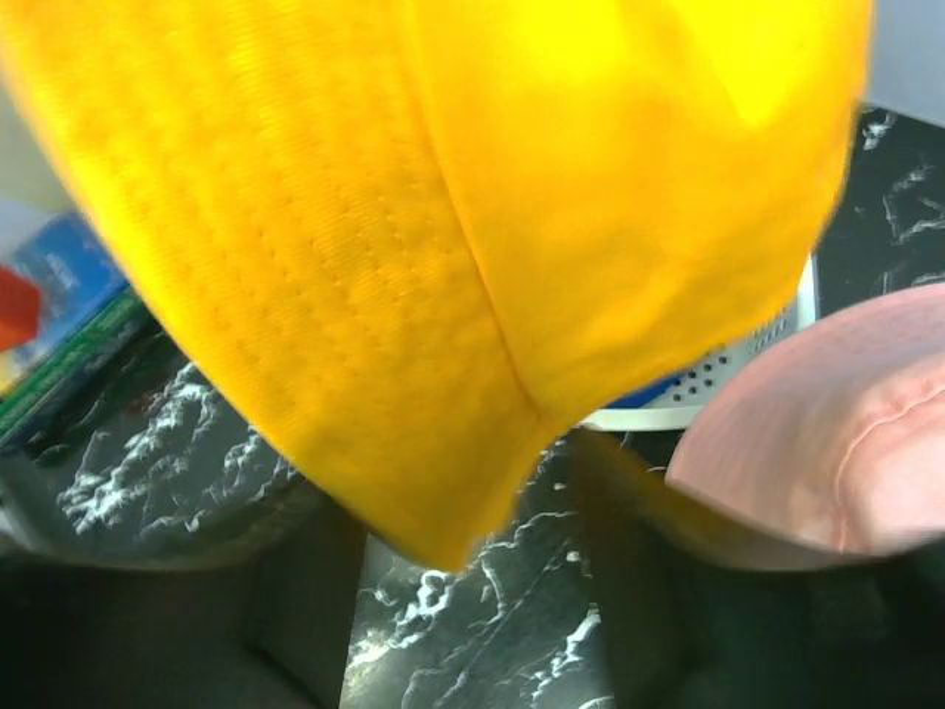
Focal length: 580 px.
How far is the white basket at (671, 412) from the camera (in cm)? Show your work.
Actual span ≈ 13.7 cm
Edge pixels: (625, 430), (815, 295)
Apparent span = √((815 − 625)² + (430 − 295)²) = 233 px
Depth = focal length × actual span / apparent span = 580 × 13.7 / 233 = 34.1 cm
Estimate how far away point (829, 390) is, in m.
0.202
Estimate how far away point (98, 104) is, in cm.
6.9
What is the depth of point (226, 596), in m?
0.063
